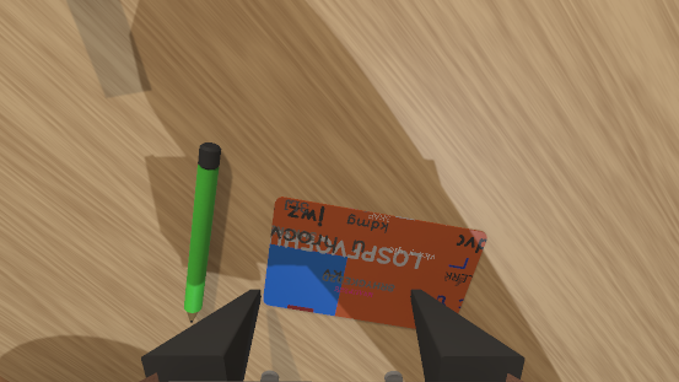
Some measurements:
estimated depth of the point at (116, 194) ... 15.2 cm.
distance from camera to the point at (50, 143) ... 14.4 cm.
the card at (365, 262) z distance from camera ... 16.1 cm.
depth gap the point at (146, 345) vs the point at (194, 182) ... 3.6 cm.
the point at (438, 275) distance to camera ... 16.2 cm.
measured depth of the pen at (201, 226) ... 14.8 cm.
